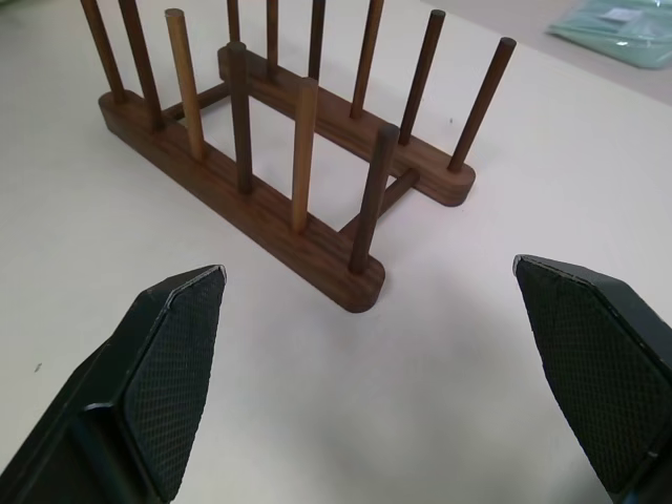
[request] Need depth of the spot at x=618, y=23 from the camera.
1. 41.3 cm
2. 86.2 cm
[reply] 1. 41.3 cm
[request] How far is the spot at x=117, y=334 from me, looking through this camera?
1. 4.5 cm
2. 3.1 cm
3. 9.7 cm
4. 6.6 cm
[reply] 4. 6.6 cm
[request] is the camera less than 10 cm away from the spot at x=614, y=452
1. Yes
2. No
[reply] 1. Yes
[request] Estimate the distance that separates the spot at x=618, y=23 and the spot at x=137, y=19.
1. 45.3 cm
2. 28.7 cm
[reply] 1. 45.3 cm
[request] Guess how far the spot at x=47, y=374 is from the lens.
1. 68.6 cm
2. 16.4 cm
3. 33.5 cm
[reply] 2. 16.4 cm
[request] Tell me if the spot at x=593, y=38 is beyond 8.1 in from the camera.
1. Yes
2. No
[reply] 1. Yes
